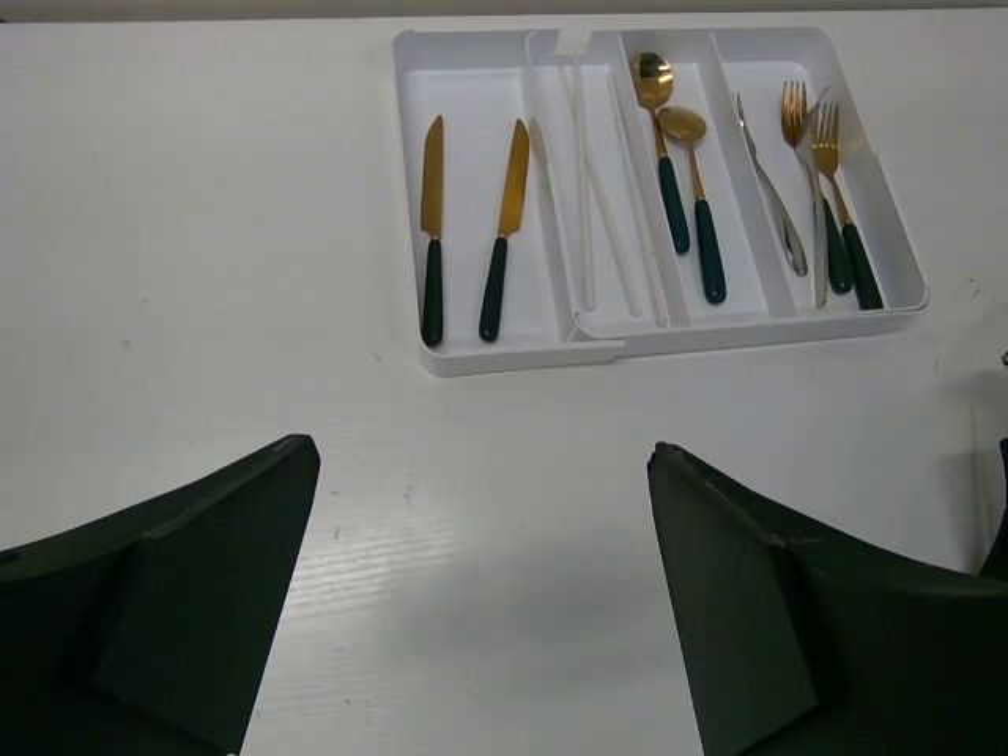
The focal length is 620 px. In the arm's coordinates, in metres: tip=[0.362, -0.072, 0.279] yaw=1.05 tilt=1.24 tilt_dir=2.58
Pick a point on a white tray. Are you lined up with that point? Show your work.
White tray: at (520, 355)
Where the gripper would land, going straight down: (451, 550)
Offset right in the picture ~ 0.040 m
Offset up in the picture ~ 0.122 m
Picture right, in the arm's axes = (cos(yaw), sin(yaw)) = (cos(1.05), sin(1.05)) = (0.498, 0.867)
Picture up, in the arm's axes = (-sin(yaw), cos(yaw)) = (-0.867, 0.498)
Move = offset right * picture right + offset up * picture up = 0.040 * (0.498, 0.867) + 0.122 * (-0.867, 0.498) = (-0.086, 0.095) m
Target = tip + move = (0.362, -0.072) + (-0.086, 0.095) = (0.276, 0.023) m
Distance to move = sqrt((-0.086)**2 + 0.095**2) = 0.128 m
Lined up (within 0.02 m)? 0.128 >= 0.02, so no
